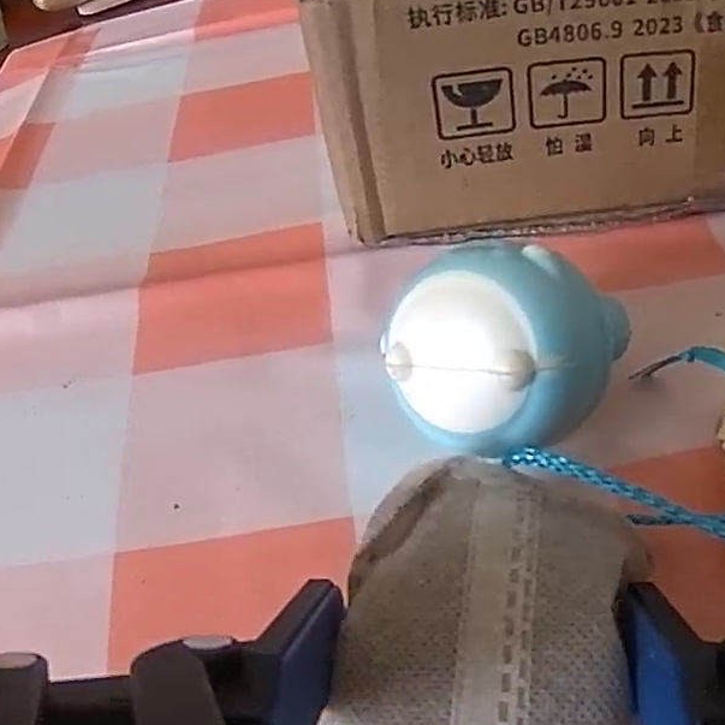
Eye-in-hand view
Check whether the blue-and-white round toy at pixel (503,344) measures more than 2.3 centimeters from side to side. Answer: Yes
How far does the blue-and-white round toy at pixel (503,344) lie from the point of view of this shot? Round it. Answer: Close to 17 centimeters.
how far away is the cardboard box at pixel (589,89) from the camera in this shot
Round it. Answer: Looks like 22 centimeters.
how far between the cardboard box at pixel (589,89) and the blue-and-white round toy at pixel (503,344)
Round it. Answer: approx 9 centimeters
